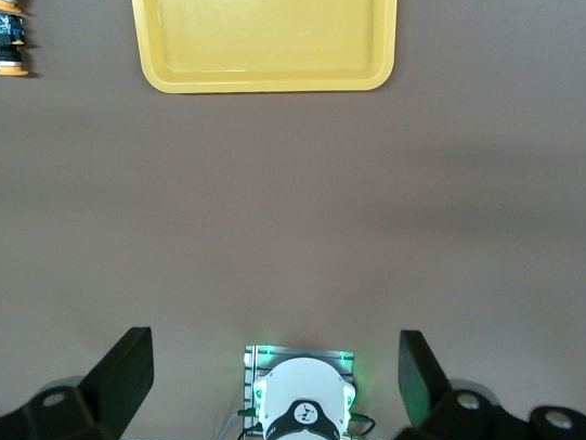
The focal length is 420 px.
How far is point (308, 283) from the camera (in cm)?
70.5
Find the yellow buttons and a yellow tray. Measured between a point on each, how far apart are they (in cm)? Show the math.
Yellow buttons: at (5, 42), depth ~ 54.9 cm
Yellow tray: at (268, 5), depth ~ 55.4 cm
Difference in the image plane ~ 35.0 cm
Depth difference = 55.4 - 54.9 = 0.5 cm
Distance = sqrt(difference in the image plane**2 + depth difference**2) = sqrt(35.0**2 + 0.5**2) = 35.0 cm
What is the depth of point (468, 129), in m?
0.608
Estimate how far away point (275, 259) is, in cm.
69.0
